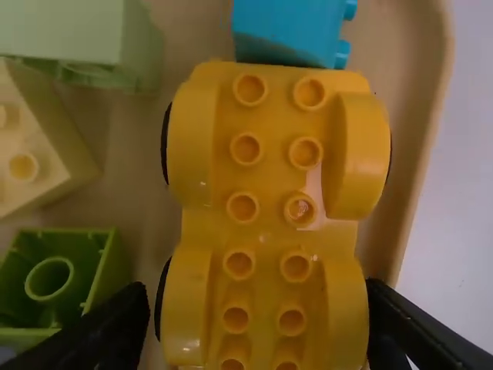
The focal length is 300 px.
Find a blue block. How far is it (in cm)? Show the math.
Pixel: (284, 31)
Edges: (233, 34), (340, 34)
Size in the image = 340 − 233 = 107 px
Physical size ≈ 2.9 cm
Distance from the camera = focal length × physical size / size in the image = 300 × 2.9 / 107 = 8.1 cm
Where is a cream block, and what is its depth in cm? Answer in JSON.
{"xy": [47, 147], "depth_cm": 8.4}
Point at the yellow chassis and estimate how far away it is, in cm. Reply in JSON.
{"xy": [269, 201], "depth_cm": 7.7}
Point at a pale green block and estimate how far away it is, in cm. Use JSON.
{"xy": [62, 31], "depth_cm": 7.2}
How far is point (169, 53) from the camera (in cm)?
10.1
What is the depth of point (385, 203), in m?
0.105
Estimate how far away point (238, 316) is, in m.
0.079
